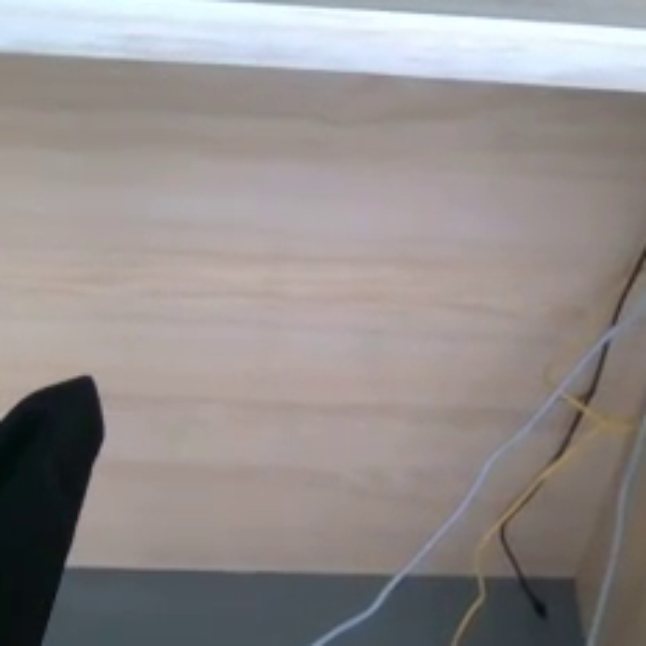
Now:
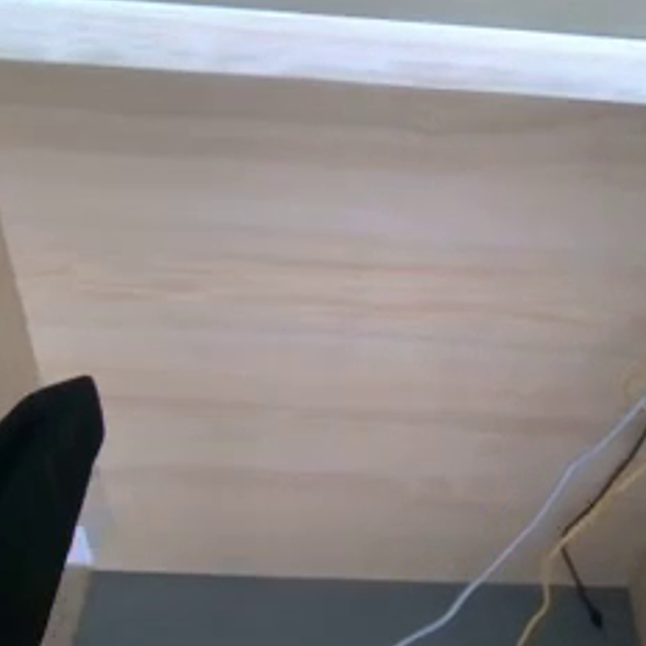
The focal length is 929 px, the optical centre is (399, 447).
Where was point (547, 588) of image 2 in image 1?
[482, 580]
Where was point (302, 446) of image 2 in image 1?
[235, 440]
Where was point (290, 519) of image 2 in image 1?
[230, 513]
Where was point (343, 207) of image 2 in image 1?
[257, 199]
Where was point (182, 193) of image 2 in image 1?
[95, 186]
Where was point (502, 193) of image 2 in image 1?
[414, 183]
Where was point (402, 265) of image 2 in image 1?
[320, 257]
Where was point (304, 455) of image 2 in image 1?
[238, 448]
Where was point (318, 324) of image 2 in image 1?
[242, 316]
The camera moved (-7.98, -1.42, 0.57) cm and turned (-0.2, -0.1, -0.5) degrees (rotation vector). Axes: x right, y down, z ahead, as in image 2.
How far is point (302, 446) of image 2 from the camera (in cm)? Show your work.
Same point in image 1: (235, 440)
Lens distortion: small
Without the rotation = (235, 440) rotated by (0.2, 0.1, 0.5) degrees = (237, 435)
Disparity in x = 237 - 302 = -65 px
Pixels from centre = 237 - 399 = -162 px
Depth = (focal length · move right - pixels from centre · move ahead) / disparity = (929 · (-7.98) - (-162) · 0.57) / (-65) = (-7413.42 - (-92.34)) / (-65) = -7321.08 / (-65) = 112.6 cm
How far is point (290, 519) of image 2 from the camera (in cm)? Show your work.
Same point in image 1: (230, 513)
Lens distortion: small
Without the rotation = (230, 513) rotated by (0.2, 0.1, 0.5) degrees = (231, 508)
Disparity in x = 231 - 290 = -59 px
Pixels from centre = 231 - 399 = -168 px
Depth = (focal length · move right - pixels from centre · move ahead) / disparity = (929 · (-7.98) - (-168) · 0.57) / (-59) = (-7413.42 - (-95.76)) / (-59) = -7317.66 / (-59) = 124.0 cm
